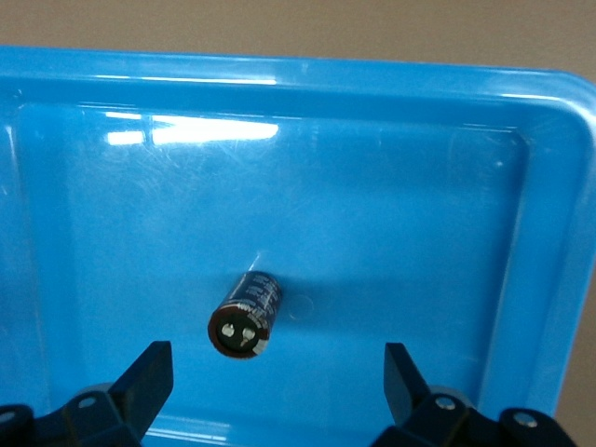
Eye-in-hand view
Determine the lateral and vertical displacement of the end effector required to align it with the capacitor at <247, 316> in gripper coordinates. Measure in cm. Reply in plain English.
The alignment correction needed for the capacitor at <247, 316> in the gripper's frame is 1.5 cm left and 2.1 cm up.
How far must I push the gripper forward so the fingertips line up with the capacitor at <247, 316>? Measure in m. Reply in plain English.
Only counting the approach direction, the capacitor at <247, 316> is forward of the fingertip plane by 0.005 m.
